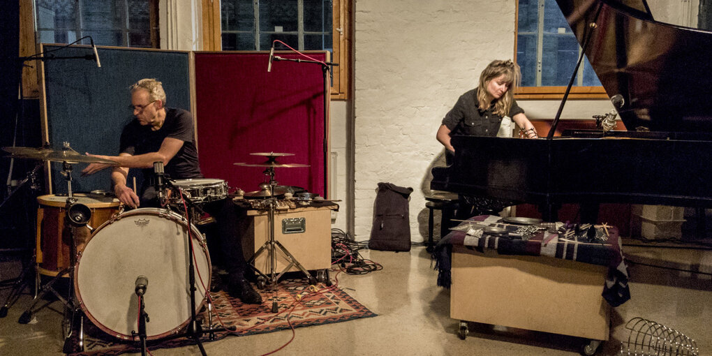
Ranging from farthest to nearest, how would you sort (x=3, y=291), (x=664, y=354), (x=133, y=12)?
1. (x=133, y=12)
2. (x=3, y=291)
3. (x=664, y=354)

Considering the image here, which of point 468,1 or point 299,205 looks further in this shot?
point 468,1

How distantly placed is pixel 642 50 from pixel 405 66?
226 cm

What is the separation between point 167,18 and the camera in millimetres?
4426

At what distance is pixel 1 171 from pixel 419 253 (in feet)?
12.0

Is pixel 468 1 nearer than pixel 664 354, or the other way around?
pixel 664 354

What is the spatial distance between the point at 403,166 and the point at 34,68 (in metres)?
3.38

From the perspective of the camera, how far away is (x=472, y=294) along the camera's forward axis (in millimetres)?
2662

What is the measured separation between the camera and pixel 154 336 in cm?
247

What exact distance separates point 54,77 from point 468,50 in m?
3.47

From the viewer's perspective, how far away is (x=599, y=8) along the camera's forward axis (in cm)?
276

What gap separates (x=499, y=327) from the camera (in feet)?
9.43

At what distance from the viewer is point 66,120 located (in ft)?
12.1

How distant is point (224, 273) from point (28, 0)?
9.72 ft

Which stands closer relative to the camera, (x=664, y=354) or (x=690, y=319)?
(x=664, y=354)

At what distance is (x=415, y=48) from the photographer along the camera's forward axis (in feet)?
15.4

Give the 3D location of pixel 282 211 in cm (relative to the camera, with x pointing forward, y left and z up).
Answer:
(350, 51, -23)

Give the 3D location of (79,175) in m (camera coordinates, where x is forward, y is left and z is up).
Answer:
(3.79, 2.09, 0.02)

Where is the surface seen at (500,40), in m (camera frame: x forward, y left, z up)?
(4.74, -1.36, 1.30)

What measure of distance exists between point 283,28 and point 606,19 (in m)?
3.01

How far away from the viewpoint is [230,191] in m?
4.19

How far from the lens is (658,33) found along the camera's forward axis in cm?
264

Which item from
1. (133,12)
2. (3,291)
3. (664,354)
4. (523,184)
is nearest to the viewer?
(664,354)
